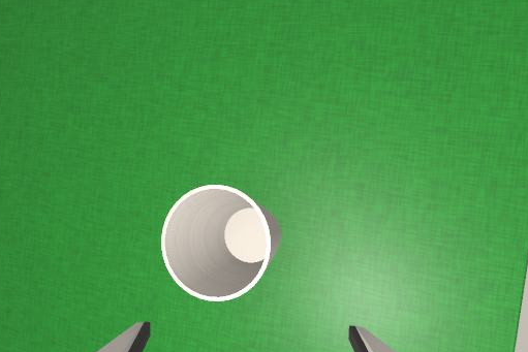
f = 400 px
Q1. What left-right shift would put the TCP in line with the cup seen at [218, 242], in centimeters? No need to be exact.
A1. 3 centimeters to the left

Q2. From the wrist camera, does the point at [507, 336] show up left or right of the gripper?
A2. Right

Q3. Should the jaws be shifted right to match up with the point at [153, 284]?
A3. No

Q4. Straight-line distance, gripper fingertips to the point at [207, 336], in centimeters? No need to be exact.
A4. ~27 centimeters

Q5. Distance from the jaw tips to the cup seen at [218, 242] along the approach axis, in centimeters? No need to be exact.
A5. ~23 centimeters

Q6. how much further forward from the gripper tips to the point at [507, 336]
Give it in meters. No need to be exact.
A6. ~0.17 meters

